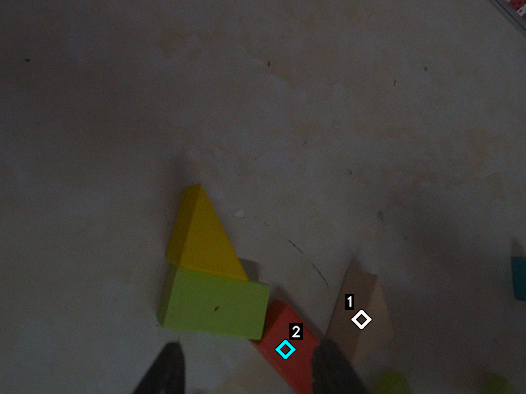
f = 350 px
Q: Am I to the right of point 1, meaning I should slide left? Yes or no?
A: No.
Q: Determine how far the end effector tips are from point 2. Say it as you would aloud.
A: Five inches.
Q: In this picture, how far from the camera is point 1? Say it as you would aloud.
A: Nine inches.
